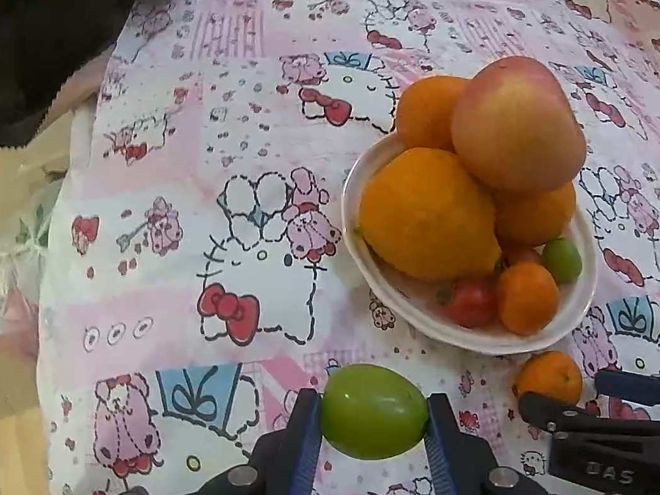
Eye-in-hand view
In this picture, how far from the camera is the large red-yellow apple at (519, 125)? (Unit: m) 0.169 meters
Ignore everything else; how wide is the smooth green oval fruit at (374, 413)? (Unit: m) 0.031 meters
Give me the depth of the smooth green oval fruit at (374, 413). (Unit: m) 0.107 meters
